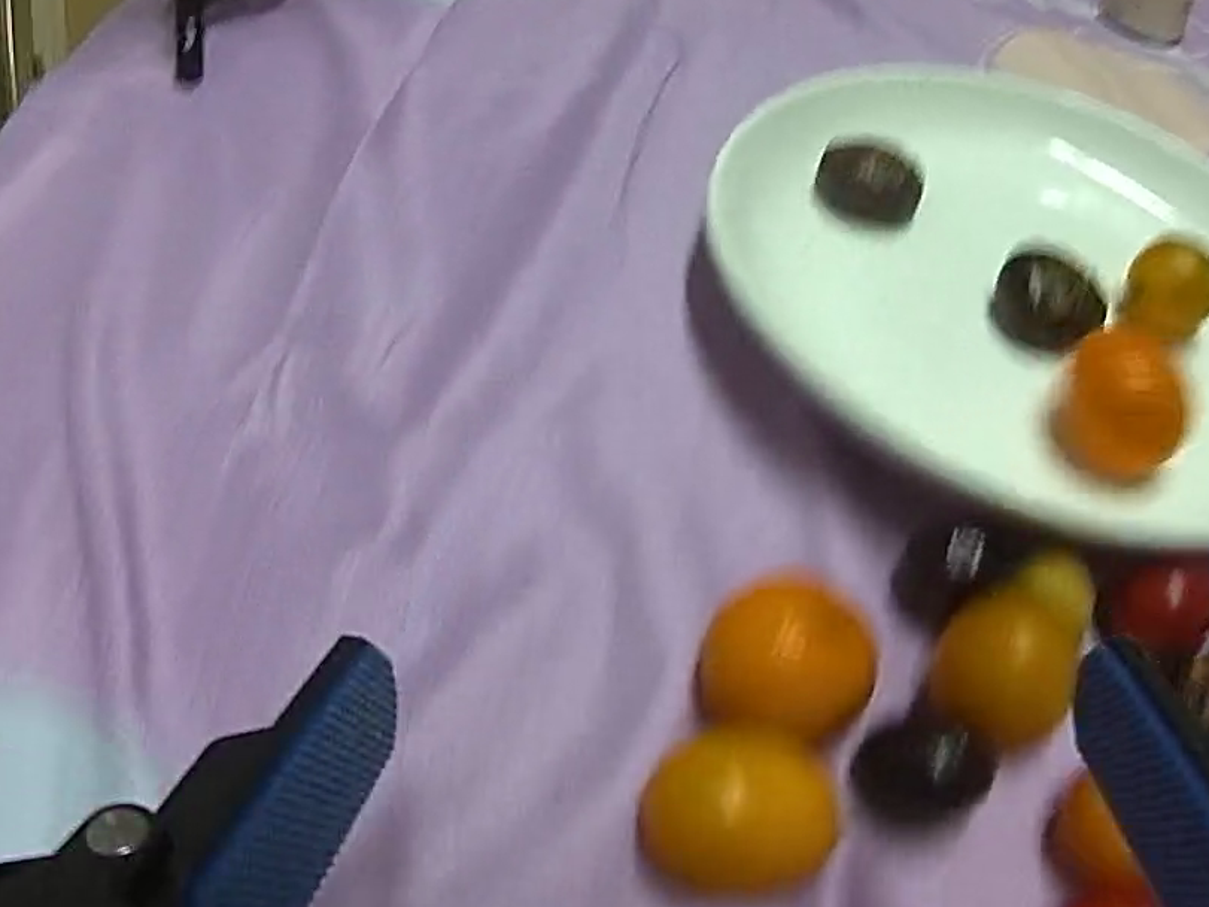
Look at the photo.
<question>Depth-wise, which is further back, the small orange fruit at x=784, y=658 or the white plate?</question>
<answer>My answer is the white plate.</answer>
<question>How far do you reckon the white plate at x=875, y=315 is from the small orange fruit at x=784, y=658?</question>
<answer>Somewhere around 14.9 cm.</answer>
<question>Looking at the small orange fruit at x=784, y=658, how wide is it?</question>
<answer>About 3.9 cm.</answer>
